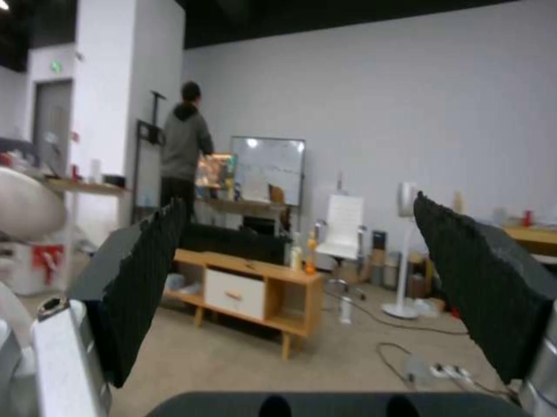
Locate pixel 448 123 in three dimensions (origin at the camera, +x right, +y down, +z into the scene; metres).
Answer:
(2.408, -0.891, 4.068)

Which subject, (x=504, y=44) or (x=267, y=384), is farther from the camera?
(x=504, y=44)

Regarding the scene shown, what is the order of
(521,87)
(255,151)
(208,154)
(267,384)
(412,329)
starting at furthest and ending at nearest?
(255,151) → (521,87) → (208,154) → (412,329) → (267,384)

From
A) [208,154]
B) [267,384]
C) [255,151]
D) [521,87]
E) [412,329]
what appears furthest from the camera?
[255,151]

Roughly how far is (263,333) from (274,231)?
144.3cm

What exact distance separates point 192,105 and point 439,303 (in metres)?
3.02

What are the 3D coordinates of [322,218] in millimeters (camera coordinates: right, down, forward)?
(680, 157, 4676)

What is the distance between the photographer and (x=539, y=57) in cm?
372.8

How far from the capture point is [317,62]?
189.45 inches

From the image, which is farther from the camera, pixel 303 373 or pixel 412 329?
pixel 412 329

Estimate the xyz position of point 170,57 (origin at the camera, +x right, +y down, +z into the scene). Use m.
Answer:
(-1.868, -1.855, 4.689)

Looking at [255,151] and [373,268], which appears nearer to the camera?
[373,268]

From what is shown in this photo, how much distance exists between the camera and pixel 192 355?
164.0cm

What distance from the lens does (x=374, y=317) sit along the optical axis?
2.62 metres

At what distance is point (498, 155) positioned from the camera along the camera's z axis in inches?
150.44

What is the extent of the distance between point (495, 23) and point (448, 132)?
1.25 metres

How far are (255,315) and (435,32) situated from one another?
4.22m

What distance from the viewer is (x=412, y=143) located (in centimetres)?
422.7

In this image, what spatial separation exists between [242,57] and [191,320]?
13.871 ft

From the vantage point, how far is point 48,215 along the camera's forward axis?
2.51 meters

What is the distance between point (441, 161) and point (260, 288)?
346.7cm

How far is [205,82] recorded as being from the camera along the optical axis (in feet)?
18.38

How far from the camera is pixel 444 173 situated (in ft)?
13.28
